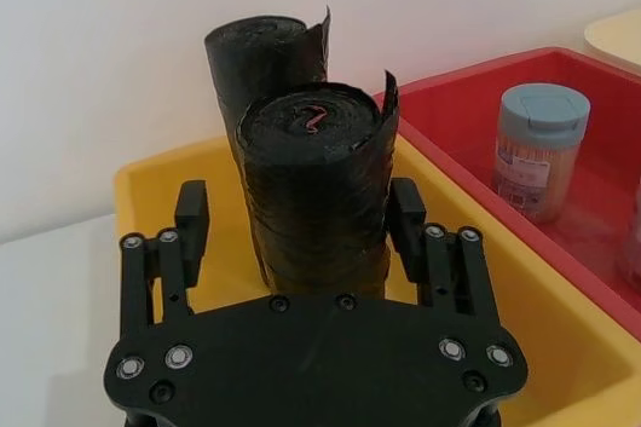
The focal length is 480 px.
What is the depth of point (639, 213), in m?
0.250
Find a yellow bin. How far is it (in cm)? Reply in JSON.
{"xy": [572, 332], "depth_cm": 18.7}
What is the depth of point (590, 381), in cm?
18.3
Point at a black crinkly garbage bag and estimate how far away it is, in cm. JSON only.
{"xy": [316, 142], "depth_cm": 13.5}
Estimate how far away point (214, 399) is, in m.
0.079
